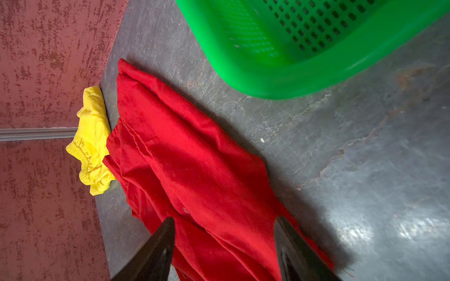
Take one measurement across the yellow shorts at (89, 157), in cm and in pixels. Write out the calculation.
Real size ~ 36.2 cm
Edges: (83, 94), (94, 195)
Size in the image = sqrt((94 - 83)**2 + (195 - 94)**2) = 102 px
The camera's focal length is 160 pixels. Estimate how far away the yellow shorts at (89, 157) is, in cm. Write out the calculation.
Distance = focal length * real size / size in the image = 160 * 36.2 / 102 = 56.8 cm
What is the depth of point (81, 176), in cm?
59.7
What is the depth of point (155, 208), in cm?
27.4
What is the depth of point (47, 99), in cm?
58.3
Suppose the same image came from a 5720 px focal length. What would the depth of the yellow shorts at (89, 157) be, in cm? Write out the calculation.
Distance = focal length * real size / size in the image = 5720 * 36.2 / 102 = 2030.0 cm
